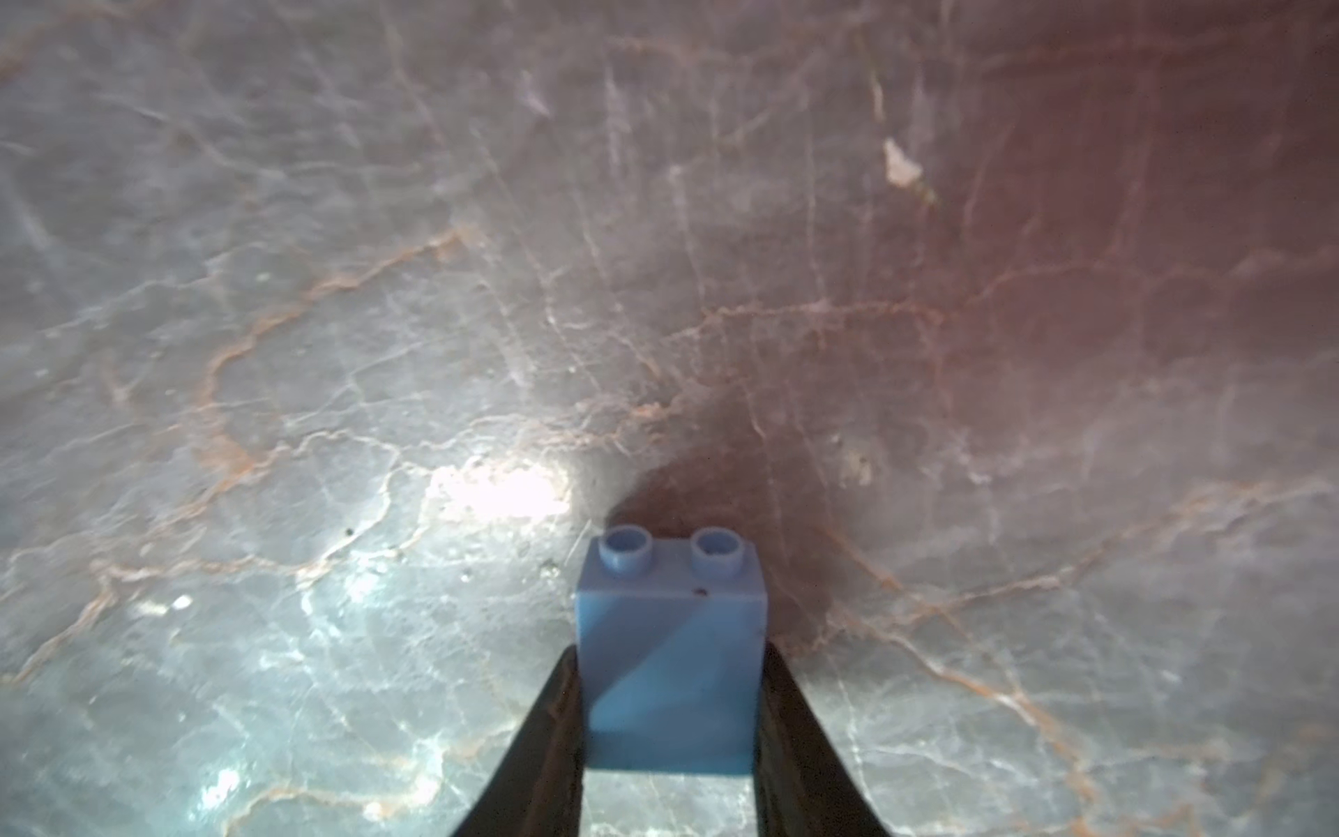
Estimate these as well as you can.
I'd like to know the width of the light blue sloped plastic brick. [cm]
around 3.1 cm
Give the depth of the light blue sloped plastic brick relative to the camera. [cm]
around 7.7 cm
